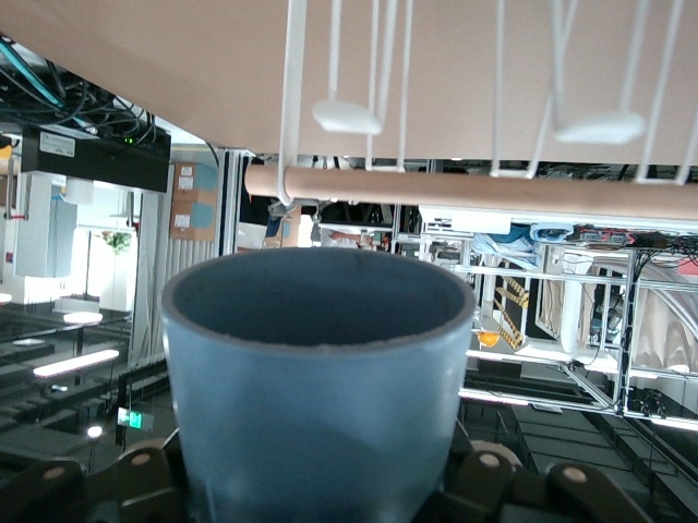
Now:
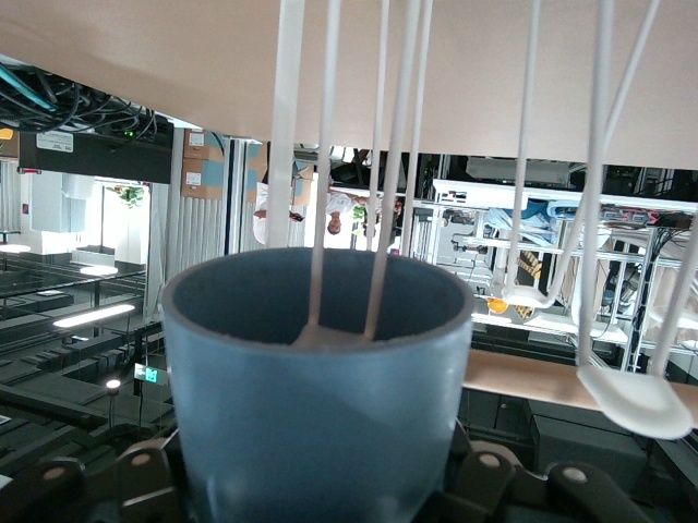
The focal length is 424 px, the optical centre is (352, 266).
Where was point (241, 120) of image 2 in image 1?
[238, 123]
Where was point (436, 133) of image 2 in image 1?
[421, 127]
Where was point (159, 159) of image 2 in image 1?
[155, 170]
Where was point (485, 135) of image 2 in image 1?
[467, 127]
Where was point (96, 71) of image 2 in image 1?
[106, 61]
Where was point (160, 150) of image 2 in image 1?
[157, 161]
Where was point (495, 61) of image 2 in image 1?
[472, 20]
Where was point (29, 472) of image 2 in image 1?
on the gripper
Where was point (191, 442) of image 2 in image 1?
on the gripper
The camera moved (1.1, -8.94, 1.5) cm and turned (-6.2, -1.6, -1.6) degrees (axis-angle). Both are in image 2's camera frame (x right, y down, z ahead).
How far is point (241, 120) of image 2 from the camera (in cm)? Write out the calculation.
Match in image 1: (238, 123)
Lens distortion: small
Without the rotation = (238, 123) rotated by (6.2, 1.6, 1.6) degrees = (251, 68)
Shift in y = 68 - 120 = -52 px
Pixels from centre = 68 - 266 = -198 px
Depth = (focal length * move down - pixels from centre * move ahead) / shift = (424 * (-8.94) - (-198) * 1.5) / (-52) = (-3790.56 - (-297)) / (-52) = -3493.56 / (-52) = 67.2 cm
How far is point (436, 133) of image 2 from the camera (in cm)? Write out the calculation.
Match in image 1: (421, 127)
Lens distortion: small
Without the rotation = (421, 127) rotated by (6.2, 1.6, 1.6) degrees = (441, 76)
Shift in y = 76 - 133 = -57 px
Pixels from centre = 76 - 266 = -190 px
Depth = (focal length * move down - pixels from centre * move ahead) / shift = (424 * (-8.94) - (-190) * 1.5) / (-57) = (-3790.56 - (-285)) / (-57) = -3505.56 / (-57) = 61.5 cm
